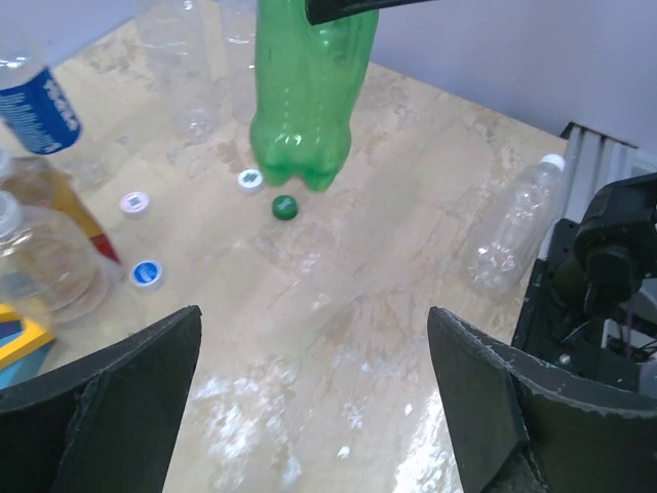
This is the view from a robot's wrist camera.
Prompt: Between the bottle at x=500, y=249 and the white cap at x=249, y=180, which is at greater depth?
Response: the white cap

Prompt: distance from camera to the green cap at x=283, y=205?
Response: 0.460 m

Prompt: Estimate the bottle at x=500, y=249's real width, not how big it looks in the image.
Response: 0.064 m

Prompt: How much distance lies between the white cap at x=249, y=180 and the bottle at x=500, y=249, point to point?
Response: 0.291 m

